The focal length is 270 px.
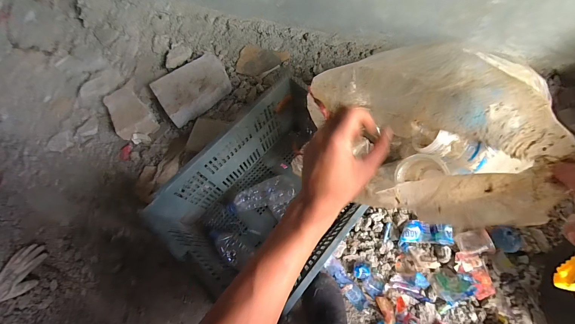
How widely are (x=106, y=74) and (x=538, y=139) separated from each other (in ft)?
4.19

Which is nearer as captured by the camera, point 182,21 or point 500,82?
point 500,82

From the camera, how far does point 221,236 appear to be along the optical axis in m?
0.78

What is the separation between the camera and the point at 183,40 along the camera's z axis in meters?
1.10

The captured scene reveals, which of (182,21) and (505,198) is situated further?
(182,21)

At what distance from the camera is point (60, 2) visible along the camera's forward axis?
1.19 metres

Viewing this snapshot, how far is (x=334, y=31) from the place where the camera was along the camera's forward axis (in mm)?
1000

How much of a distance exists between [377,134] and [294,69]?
79.9 cm

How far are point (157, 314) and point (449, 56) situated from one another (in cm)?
89.4

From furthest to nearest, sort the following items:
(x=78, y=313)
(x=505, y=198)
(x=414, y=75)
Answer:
(x=78, y=313), (x=414, y=75), (x=505, y=198)

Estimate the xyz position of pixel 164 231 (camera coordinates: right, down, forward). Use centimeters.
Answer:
(-27.2, 15.3, 58.5)

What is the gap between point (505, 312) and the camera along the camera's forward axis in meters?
0.69

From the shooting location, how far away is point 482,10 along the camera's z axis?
0.78 metres

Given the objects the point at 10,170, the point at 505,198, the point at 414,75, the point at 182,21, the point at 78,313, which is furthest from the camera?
the point at 182,21

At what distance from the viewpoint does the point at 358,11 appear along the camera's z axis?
35.83 inches

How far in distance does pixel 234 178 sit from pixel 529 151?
2.321ft

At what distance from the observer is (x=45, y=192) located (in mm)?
881

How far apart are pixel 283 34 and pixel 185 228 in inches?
31.43

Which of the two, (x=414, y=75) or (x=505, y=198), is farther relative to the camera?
(x=414, y=75)

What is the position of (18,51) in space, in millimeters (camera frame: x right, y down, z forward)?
(-1083, -443, 1069)

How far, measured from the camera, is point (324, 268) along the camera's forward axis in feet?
2.53

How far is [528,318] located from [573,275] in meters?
0.66

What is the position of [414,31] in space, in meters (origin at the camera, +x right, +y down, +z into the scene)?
(0.440, -0.452, 0.917)
